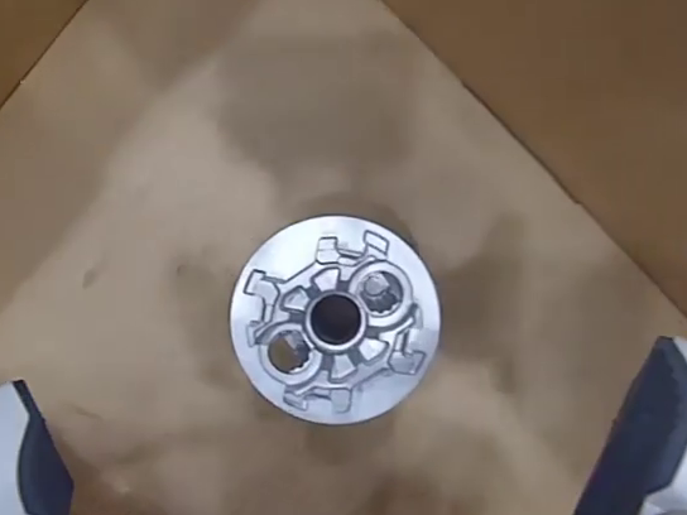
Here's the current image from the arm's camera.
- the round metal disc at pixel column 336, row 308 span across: 5.9 cm
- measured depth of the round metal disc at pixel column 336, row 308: 17.1 cm
